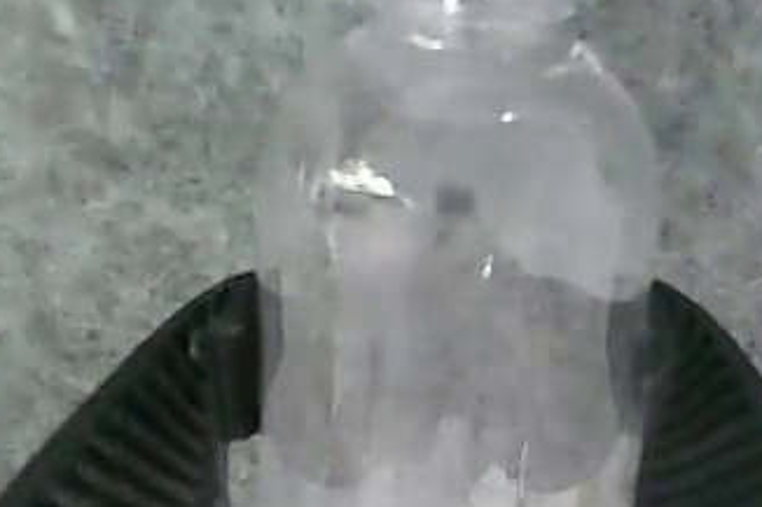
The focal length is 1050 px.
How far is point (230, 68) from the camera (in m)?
0.12
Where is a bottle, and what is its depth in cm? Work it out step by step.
Location: (459, 183)
Opposite edges: (262, 282), (648, 282)
Size in the image = 648 - 262 = 386 px
Real size: about 4.6 cm
Depth = focal length * real size / size in the image = 1050 * 4.6 / 386 = 12.5 cm
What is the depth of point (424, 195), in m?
0.12
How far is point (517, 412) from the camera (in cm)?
13.2
